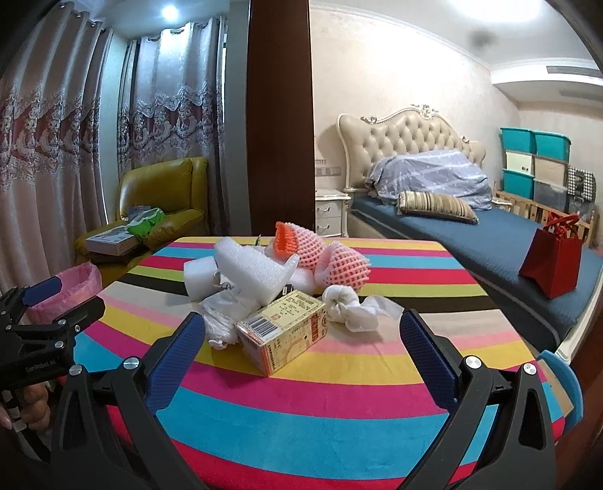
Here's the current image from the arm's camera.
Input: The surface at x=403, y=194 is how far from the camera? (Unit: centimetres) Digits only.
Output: 149.3
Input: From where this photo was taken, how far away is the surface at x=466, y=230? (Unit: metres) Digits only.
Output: 1.059
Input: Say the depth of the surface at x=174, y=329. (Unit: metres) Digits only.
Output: 0.292
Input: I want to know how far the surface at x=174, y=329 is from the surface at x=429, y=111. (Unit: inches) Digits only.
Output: 109.0
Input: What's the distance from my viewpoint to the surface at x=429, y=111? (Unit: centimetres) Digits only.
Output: 193.1
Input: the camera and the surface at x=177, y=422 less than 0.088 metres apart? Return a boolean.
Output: False
